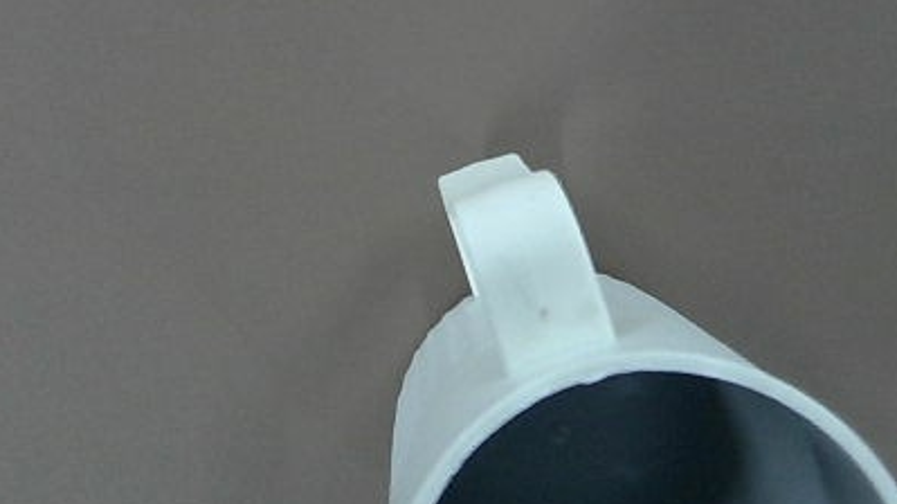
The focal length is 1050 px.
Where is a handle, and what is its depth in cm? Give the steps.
Position in the image: (511, 217)
Opposite edges: (470, 278), (583, 241)
Size in the image = √((583 - 470)² + (278 - 241)²) = 119 px
True size ≈ 1.9 cm
Distance from the camera = focal length × true size / size in the image = 1050 × 1.9 / 119 = 16.8 cm
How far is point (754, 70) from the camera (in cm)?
24.7
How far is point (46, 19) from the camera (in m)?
0.245
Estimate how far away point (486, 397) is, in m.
0.170
